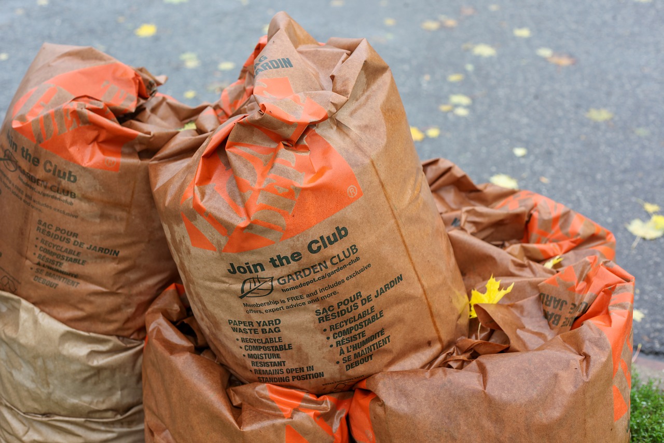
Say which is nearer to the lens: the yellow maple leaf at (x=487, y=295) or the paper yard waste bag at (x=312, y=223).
The paper yard waste bag.

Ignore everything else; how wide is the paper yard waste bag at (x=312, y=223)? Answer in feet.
Roughly 1.3 feet.

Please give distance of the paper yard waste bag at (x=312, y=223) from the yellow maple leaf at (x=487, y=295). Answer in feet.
Roughly 1.4 feet.

